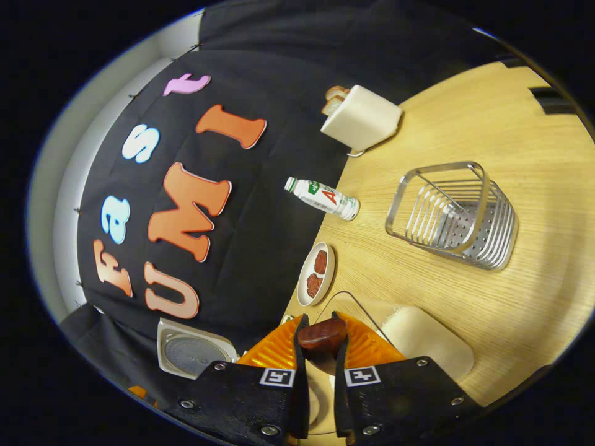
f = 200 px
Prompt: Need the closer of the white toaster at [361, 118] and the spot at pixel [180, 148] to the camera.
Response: white toaster at [361, 118]

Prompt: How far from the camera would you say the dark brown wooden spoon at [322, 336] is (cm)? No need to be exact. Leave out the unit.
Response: 9

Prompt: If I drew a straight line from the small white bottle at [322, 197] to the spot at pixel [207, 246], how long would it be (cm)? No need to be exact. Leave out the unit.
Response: 55

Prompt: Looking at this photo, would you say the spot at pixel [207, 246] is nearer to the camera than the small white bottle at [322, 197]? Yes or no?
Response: no

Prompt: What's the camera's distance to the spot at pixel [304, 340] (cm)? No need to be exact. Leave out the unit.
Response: 9

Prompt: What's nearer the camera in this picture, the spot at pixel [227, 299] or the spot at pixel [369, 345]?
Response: spot at pixel [369, 345]

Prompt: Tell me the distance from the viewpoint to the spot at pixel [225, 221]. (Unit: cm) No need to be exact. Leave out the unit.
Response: 75

